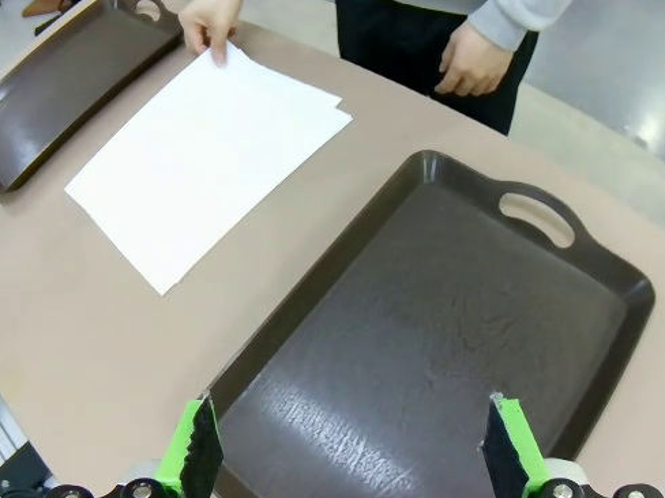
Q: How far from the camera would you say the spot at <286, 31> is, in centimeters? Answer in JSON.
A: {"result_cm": 201.0}
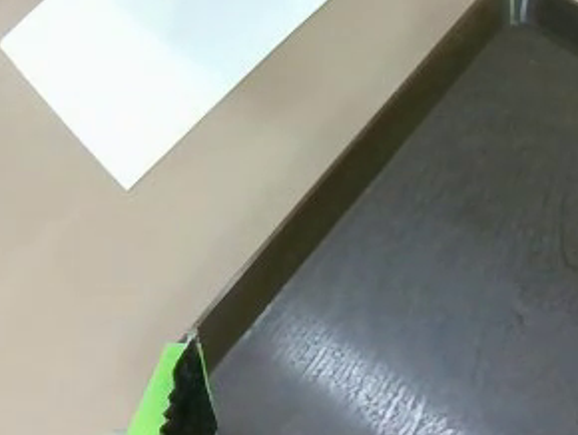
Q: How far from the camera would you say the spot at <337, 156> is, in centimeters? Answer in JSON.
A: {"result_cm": 45.0}
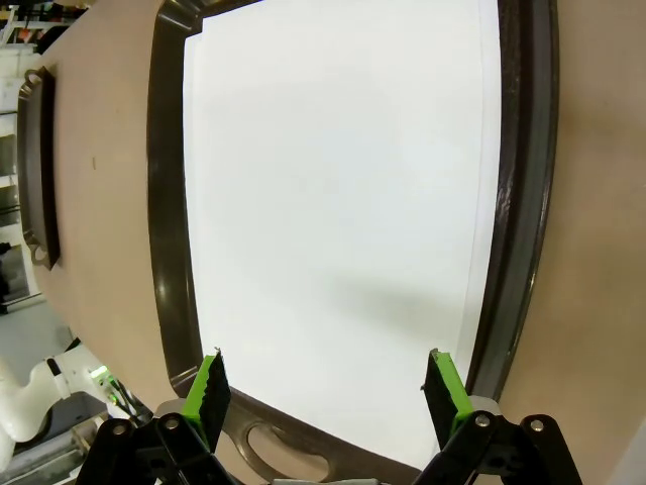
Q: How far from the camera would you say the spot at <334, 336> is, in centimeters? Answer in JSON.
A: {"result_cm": 24.0}
